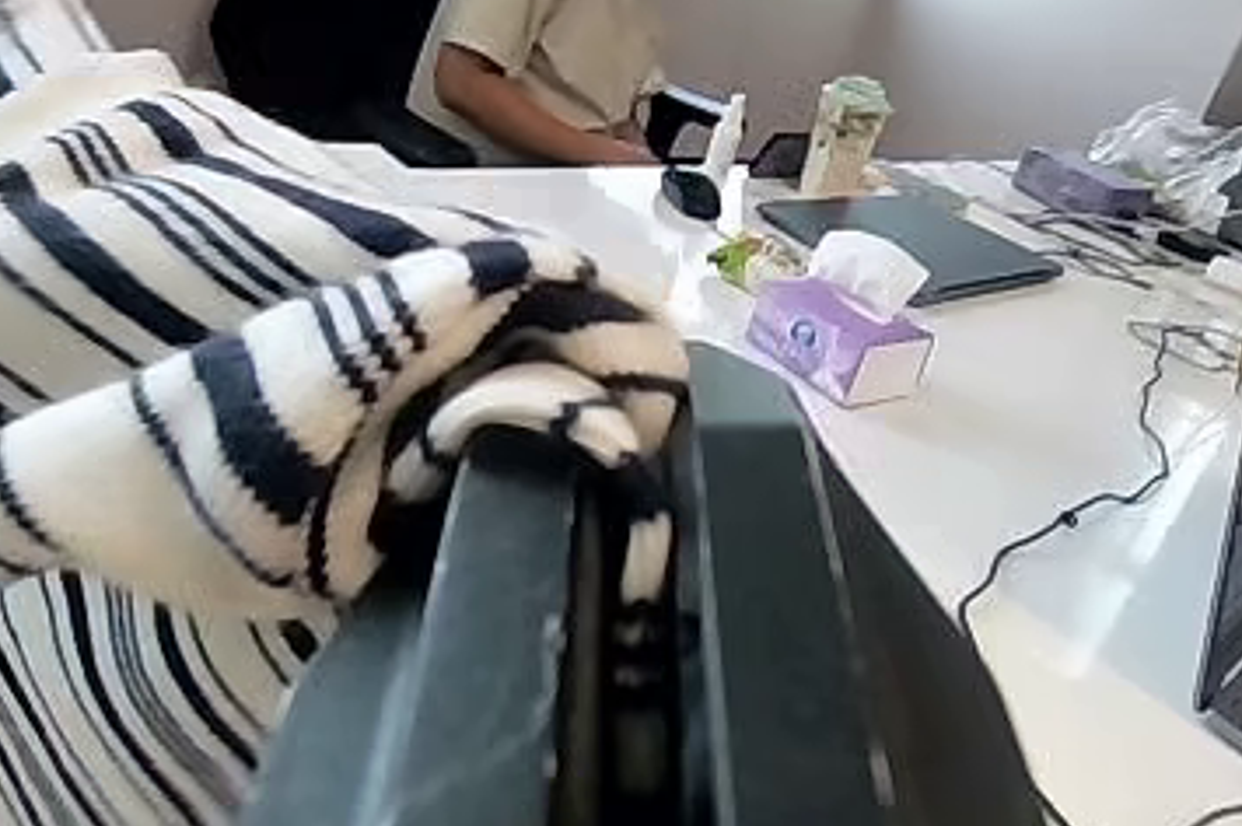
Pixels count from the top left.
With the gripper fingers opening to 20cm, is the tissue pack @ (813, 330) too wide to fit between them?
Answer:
no
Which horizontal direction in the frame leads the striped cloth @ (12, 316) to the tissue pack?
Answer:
right
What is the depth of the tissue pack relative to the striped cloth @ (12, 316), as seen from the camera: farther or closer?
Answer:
farther
